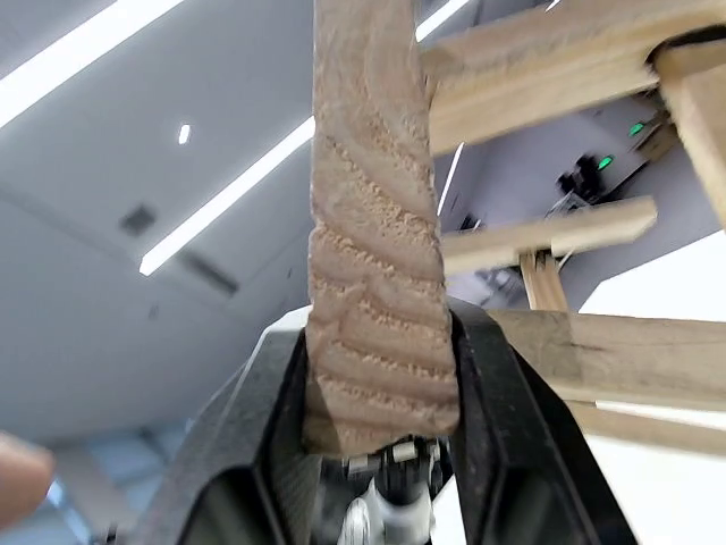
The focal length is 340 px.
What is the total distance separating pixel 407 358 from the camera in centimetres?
7.0

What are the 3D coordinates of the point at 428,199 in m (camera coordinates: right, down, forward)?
(0.013, -0.021, 0.079)

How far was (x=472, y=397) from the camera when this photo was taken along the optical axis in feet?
0.200

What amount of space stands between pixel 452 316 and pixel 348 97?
0.059 meters

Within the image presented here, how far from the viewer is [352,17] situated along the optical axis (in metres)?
0.090

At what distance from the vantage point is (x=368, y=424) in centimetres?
6.8

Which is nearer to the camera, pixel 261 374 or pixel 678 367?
pixel 261 374

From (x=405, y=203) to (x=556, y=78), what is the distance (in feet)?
0.318

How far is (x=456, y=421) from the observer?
0.068 meters

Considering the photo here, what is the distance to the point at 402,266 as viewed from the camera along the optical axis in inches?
2.95

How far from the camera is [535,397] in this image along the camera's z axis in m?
0.060

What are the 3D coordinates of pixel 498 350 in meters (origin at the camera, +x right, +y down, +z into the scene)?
(0.024, 0.012, 0.066)

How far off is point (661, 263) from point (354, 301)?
2.529 ft

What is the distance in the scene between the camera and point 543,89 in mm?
131

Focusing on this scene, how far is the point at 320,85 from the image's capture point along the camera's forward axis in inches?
3.43

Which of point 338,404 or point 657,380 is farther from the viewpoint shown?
point 657,380

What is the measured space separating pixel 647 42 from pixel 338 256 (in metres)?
0.136

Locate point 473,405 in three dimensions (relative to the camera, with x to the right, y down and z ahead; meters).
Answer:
(0.018, 0.020, 0.060)

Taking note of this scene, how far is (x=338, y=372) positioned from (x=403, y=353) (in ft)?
0.045

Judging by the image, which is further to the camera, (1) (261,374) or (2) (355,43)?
(2) (355,43)
